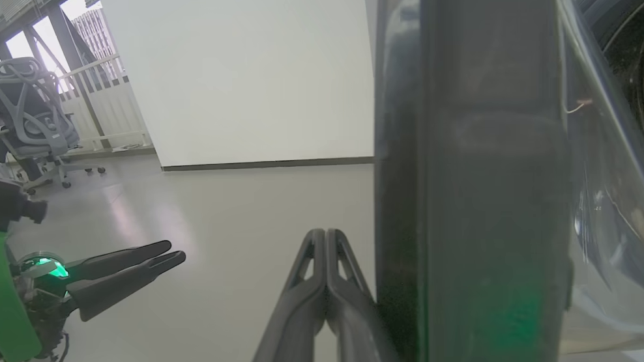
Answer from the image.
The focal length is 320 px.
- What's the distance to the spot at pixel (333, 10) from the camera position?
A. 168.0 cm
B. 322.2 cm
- A
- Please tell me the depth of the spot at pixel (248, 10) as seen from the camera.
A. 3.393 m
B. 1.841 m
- B
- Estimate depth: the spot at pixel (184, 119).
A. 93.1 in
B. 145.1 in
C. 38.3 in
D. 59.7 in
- A
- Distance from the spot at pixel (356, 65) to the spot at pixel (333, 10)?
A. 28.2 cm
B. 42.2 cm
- A
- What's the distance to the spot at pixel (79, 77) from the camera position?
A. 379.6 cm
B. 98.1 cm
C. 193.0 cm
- A
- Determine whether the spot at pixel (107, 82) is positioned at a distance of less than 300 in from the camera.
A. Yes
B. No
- A
